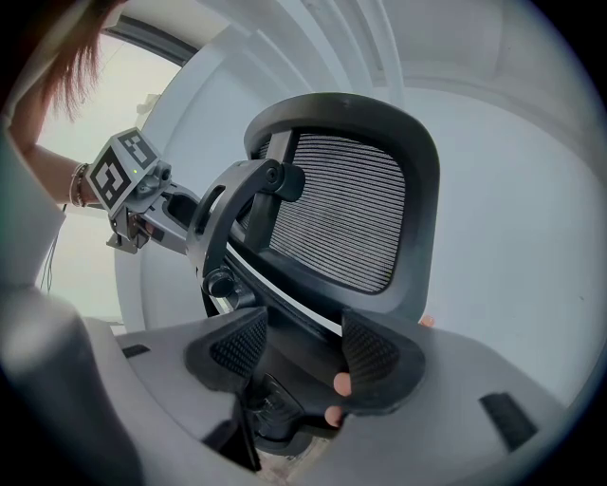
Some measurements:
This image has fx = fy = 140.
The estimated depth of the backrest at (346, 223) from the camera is 0.107 metres.
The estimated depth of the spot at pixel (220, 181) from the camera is 0.108 metres.
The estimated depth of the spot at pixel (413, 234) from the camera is 0.091 metres.
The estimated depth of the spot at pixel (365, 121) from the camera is 0.084 metres.
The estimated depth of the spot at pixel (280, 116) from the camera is 0.108 metres.
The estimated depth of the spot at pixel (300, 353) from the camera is 0.084 metres.
